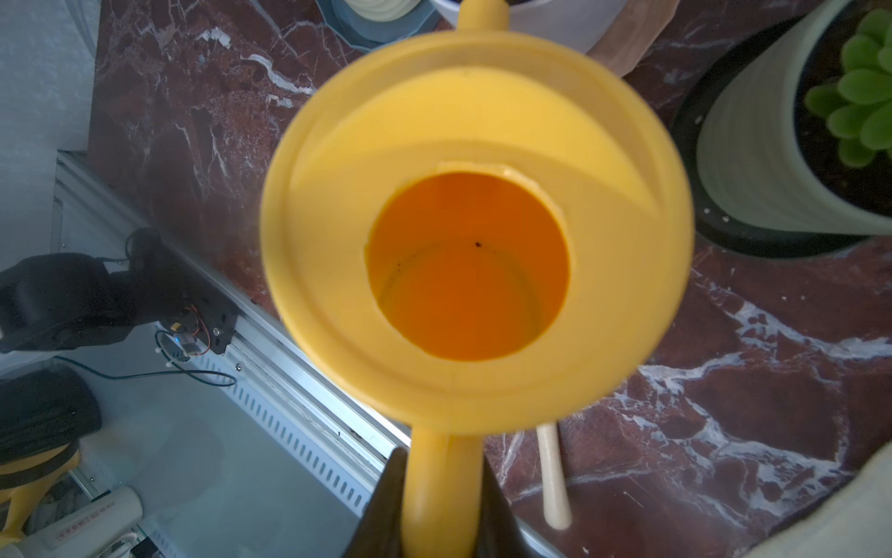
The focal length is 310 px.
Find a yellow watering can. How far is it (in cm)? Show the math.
Position in the image: (553, 206)
Edge pixels: (293, 120), (601, 396)
Apparent size = √((601 - 293)² + (396 - 120)²) = 414 px
Actual size ≈ 8.5 cm
Distance from the camera = focal length · actual size / apparent size = 310 · 8.5 / 414 = 6.4 cm
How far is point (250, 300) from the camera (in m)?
0.385
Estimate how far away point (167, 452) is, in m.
0.497
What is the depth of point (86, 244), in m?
0.495
